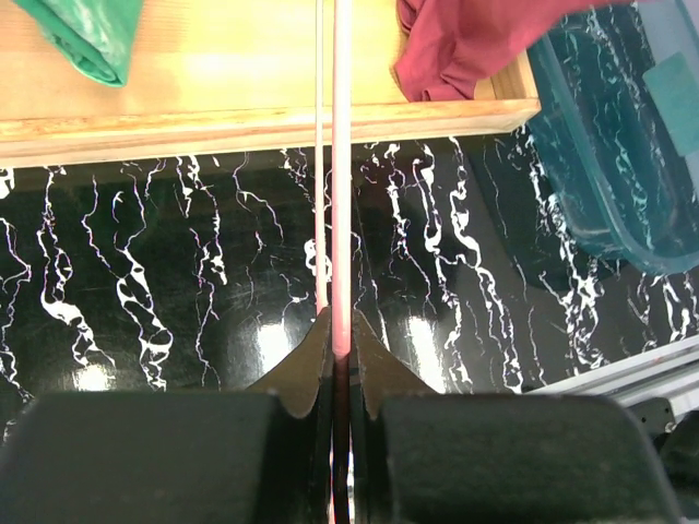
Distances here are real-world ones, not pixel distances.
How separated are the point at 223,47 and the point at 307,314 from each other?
0.274 m

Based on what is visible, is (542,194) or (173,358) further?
(542,194)

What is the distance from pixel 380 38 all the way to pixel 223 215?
26.8cm

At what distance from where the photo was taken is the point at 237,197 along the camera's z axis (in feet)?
1.310

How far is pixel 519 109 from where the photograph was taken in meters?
0.456

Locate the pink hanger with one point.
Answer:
(342,165)

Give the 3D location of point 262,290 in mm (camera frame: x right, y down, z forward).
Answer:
(-81, 23, 392)

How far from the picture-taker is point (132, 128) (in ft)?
1.088

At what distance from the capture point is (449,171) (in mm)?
477

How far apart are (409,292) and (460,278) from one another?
0.207 feet

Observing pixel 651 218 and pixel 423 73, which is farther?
pixel 651 218

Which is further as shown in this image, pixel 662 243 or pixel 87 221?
pixel 662 243

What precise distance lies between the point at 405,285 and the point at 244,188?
0.610ft

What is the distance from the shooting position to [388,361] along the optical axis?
0.312 ft

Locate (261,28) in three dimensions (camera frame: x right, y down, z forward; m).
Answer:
(-0.091, -0.241, 0.430)

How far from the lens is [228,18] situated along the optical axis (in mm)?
421

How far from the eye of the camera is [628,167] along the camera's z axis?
1.854 ft

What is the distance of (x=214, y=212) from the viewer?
15.38 inches
